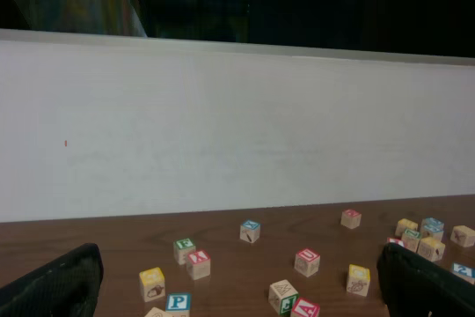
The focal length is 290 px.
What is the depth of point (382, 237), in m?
0.60
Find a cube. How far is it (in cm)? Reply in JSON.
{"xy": [152, 278], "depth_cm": 41.1}
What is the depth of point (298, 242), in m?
0.57
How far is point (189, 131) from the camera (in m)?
0.62
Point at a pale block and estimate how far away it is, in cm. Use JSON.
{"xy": [463, 237], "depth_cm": 57.5}
